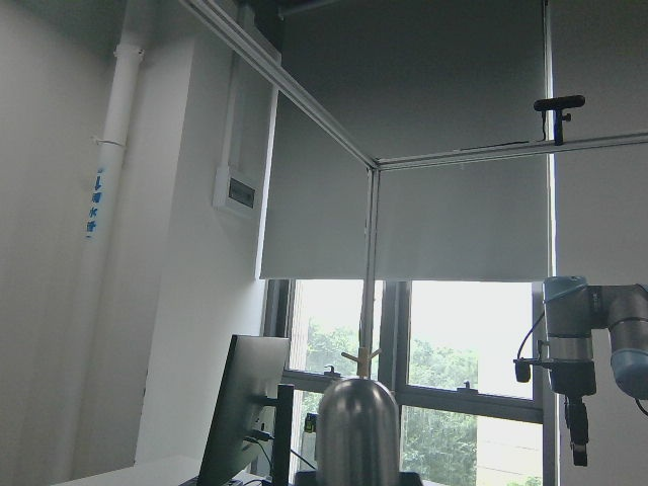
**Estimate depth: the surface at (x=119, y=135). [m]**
2.54

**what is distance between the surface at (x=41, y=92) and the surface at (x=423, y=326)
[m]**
2.39

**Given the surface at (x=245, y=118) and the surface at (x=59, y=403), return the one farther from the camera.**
surface at (x=245, y=118)

